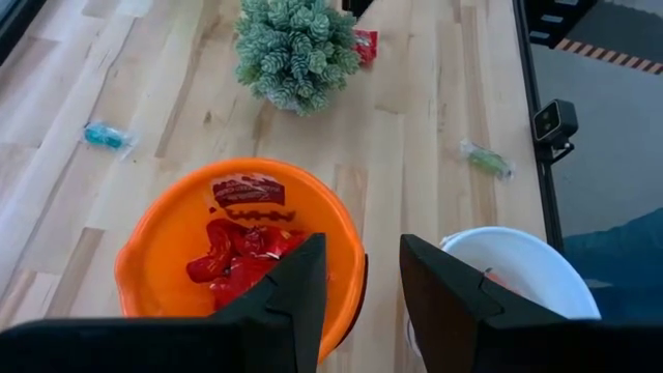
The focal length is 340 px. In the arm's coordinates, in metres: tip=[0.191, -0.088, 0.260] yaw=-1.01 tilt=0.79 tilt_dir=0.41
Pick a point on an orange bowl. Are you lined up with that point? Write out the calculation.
Orange bowl: at (238, 254)
Going straight down, the gripper lands at: (307, 312)
Gap right in the picture ~ -0.068 m
Gap up in the picture ~ 0.045 m
Picture right, in the arm's axes = (cos(yaw), sin(yaw)) = (cos(-1.01), sin(-1.01)) = (0.532, -0.847)
Picture up, in the arm's axes = (-sin(yaw), cos(yaw)) = (0.847, 0.532)
Move = gap right * picture right + gap up * picture up = -0.068 * (0.532, -0.847) + 0.045 * (0.847, 0.532) = (0.002, 0.082) m
Goal = tip + move = (0.191, -0.088) + (0.002, 0.082) = (0.193, -0.006) m
Length of the move = sqrt(0.002**2 + 0.082**2) = 0.082 m
Lined up (within 0.02 m)? 0.082 >= 0.02, so no
